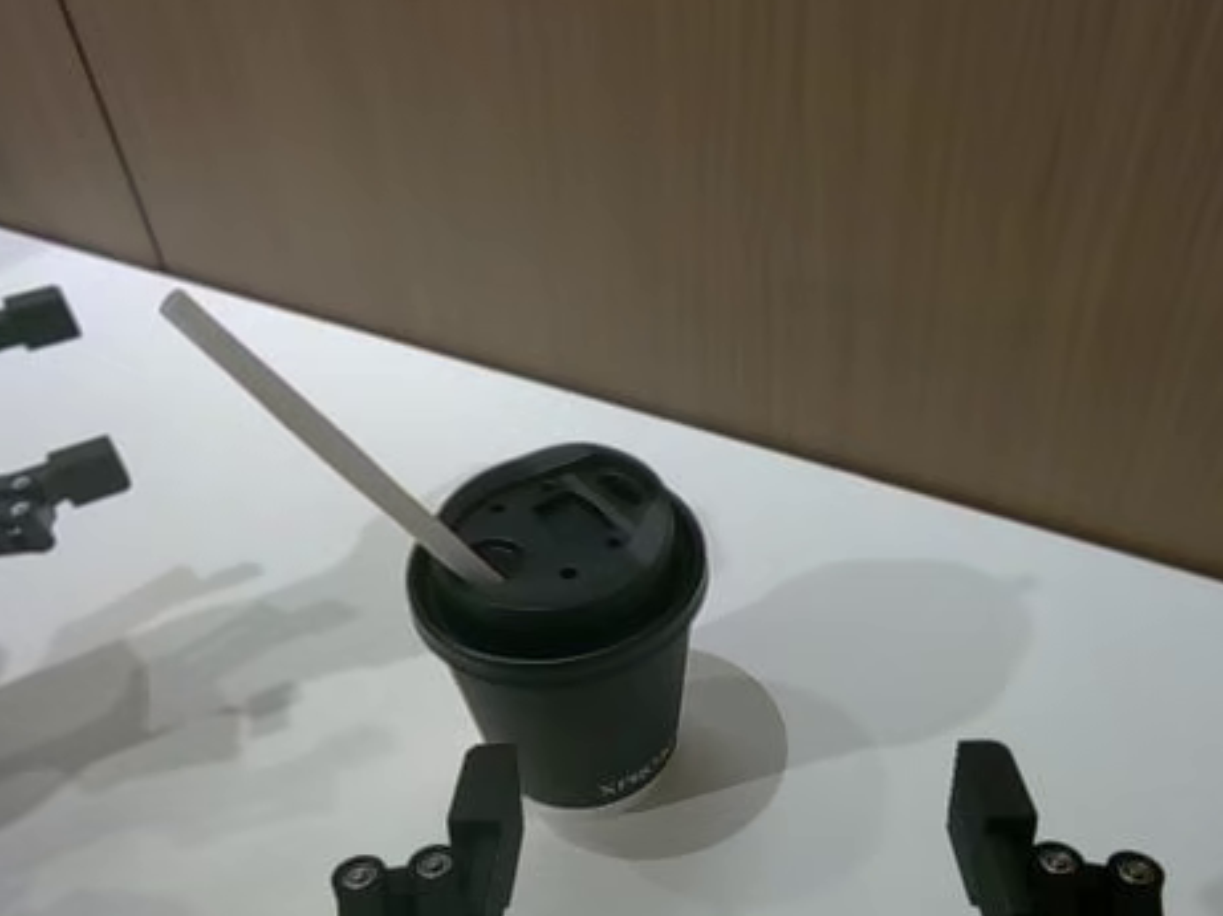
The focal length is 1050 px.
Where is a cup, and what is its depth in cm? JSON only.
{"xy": [569, 641], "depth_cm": 28.2}
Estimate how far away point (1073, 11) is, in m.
0.327
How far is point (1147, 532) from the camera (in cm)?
42.9
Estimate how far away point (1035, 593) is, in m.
0.424
